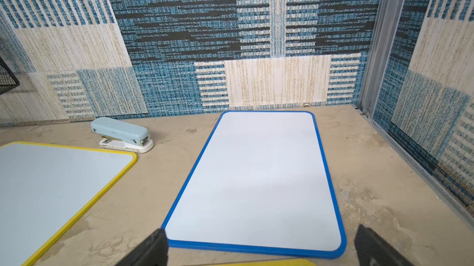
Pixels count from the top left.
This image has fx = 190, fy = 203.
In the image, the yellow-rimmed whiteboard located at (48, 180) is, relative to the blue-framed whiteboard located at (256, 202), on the left.
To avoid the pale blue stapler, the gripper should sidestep right.
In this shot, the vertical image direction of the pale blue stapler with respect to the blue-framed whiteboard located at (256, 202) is up.
